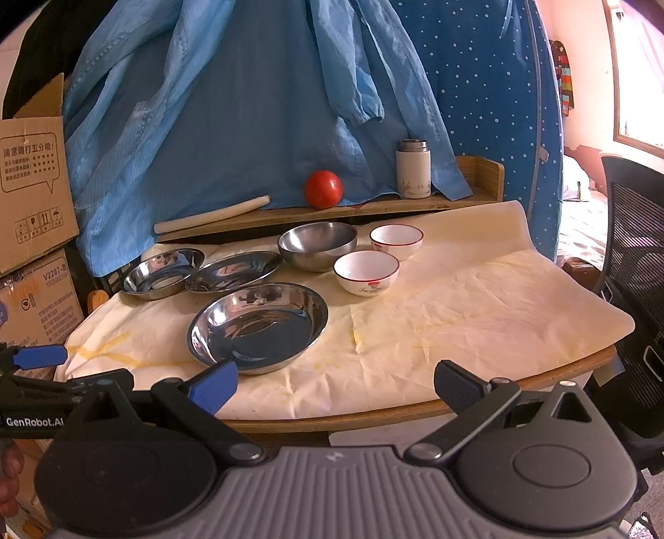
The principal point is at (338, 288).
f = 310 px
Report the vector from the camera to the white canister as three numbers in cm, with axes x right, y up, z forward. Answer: (13.6, 23.9, 49.8)
